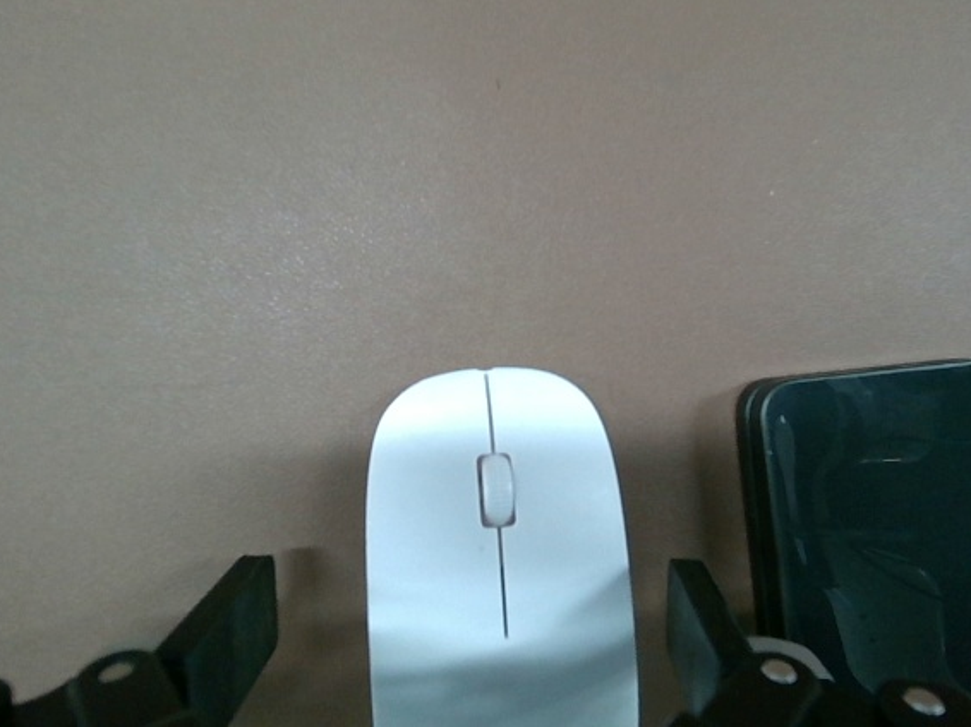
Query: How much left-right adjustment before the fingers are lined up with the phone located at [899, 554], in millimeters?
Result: 105 mm right
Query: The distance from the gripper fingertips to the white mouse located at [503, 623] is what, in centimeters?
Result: 2.2 cm
